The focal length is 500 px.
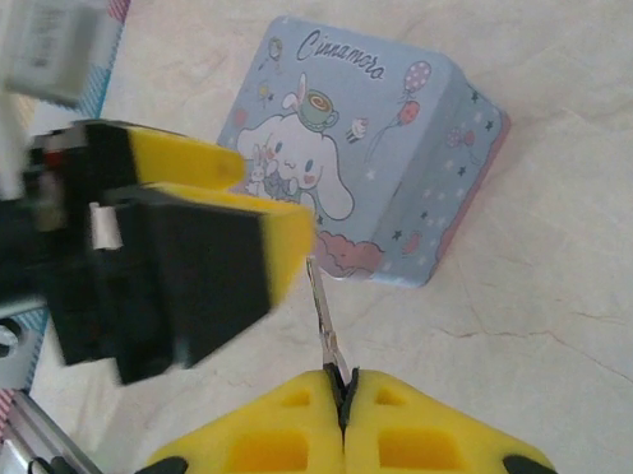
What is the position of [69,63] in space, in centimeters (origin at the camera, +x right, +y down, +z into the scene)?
(-8.2, -5.8, 16.7)

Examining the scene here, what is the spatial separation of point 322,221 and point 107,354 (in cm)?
13.8

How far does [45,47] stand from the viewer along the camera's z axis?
16.3 centimetres

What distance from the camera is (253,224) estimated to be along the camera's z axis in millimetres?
164

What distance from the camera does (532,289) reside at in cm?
26.8

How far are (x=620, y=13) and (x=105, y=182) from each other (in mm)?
287

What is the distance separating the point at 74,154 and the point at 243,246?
8.7 cm

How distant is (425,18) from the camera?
35.5 cm

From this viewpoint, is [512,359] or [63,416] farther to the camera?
[63,416]

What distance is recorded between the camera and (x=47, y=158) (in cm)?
19.8

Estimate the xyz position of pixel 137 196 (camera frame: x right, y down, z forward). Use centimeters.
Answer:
(-5.4, -1.2, 15.3)

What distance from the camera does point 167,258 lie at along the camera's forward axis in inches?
6.05

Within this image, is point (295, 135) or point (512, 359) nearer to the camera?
point (512, 359)

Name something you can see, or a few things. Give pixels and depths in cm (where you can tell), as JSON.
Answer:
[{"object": "marbled table", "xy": [596, 97], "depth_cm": 26.1}, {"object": "tin box", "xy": [366, 161], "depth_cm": 26.7}, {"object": "key", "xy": [326, 333]}]

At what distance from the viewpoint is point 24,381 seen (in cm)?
79.9

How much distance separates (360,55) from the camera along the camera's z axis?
28.5 cm

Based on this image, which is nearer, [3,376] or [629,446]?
[629,446]

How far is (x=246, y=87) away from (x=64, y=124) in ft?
1.845
